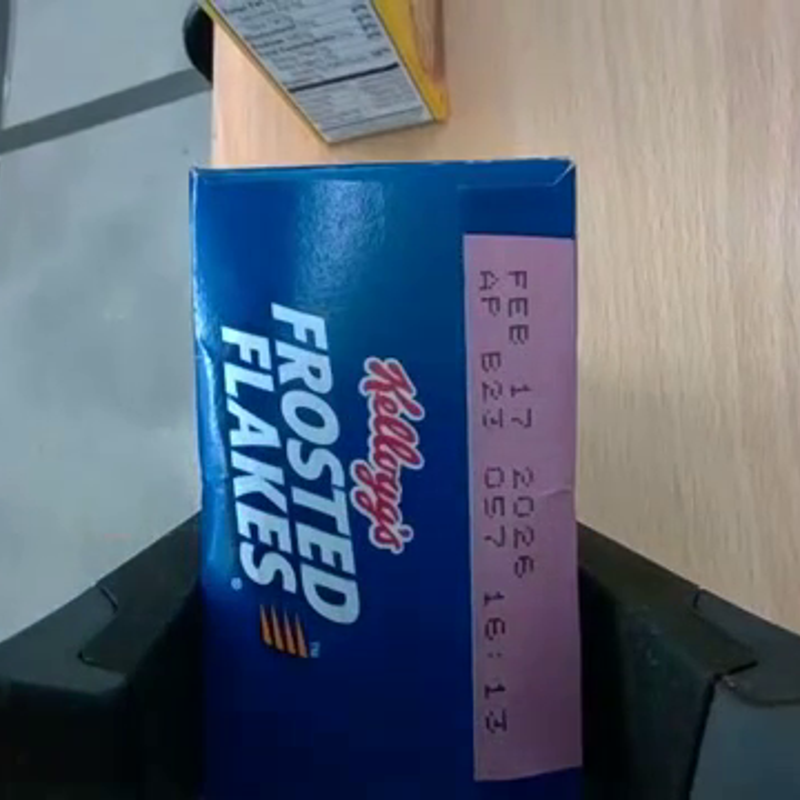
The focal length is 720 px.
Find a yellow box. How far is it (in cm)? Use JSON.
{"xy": [345, 54], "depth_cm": 19.2}
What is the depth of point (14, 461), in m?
1.643
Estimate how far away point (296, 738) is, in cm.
7.5
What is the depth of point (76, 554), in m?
1.526
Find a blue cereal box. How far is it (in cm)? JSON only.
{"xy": [385, 270], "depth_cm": 7.3}
